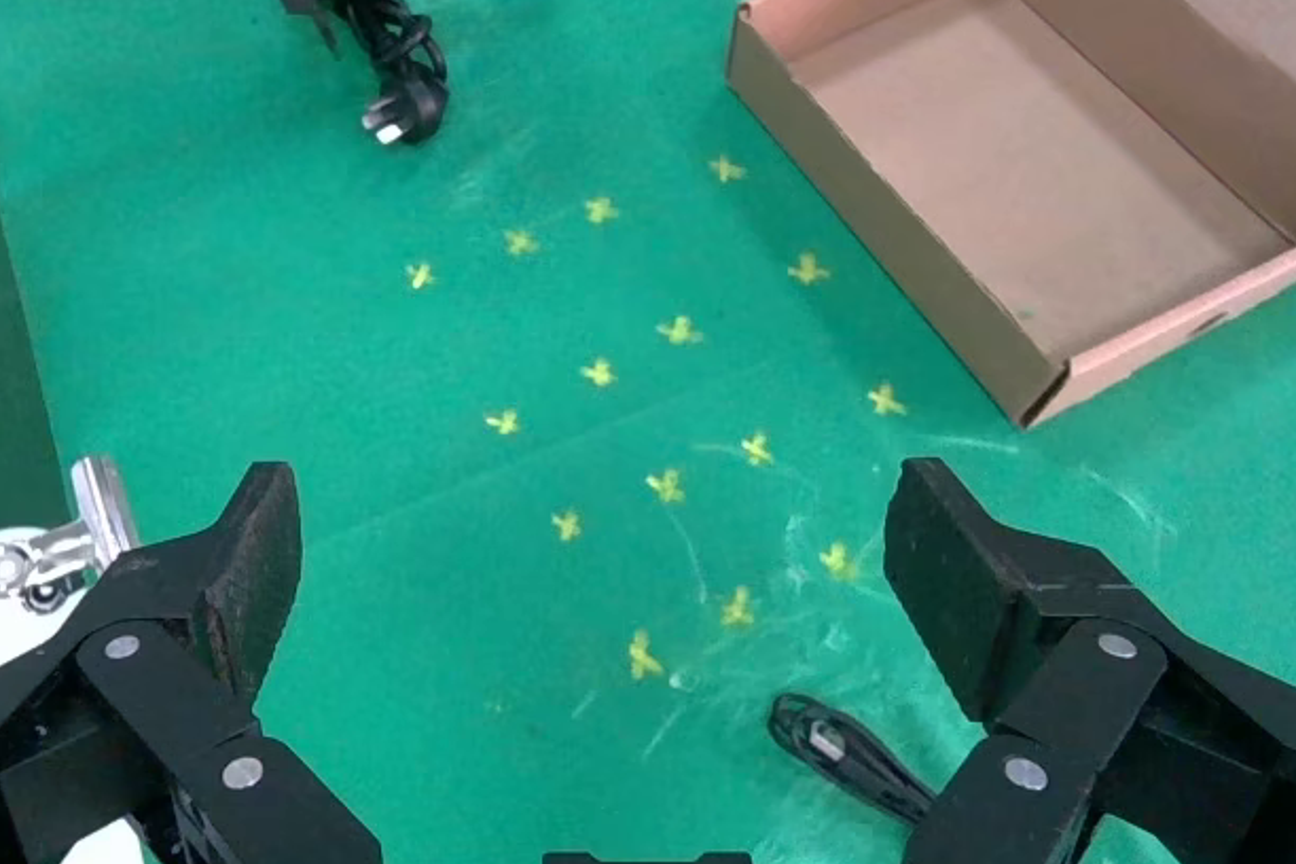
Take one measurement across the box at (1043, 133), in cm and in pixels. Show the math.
Physical span ~ 19.6 cm
Opposite edges: (886, 266), (1197, 5)
Span in pixels = sqrt((1197 - 886)**2 + (266 - 5)**2) = 406 px
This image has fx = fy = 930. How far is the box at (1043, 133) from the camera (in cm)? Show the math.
Distance from the camera = focal length * physical span / span in pixels = 930 * 19.6 / 406 = 44.9 cm
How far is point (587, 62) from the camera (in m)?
0.510
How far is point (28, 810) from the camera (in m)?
0.092
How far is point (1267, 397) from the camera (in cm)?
40.7
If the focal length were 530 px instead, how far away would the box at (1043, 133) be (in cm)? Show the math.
Distance from the camera = focal length * physical span / span in pixels = 530 * 19.6 / 406 = 25.6 cm
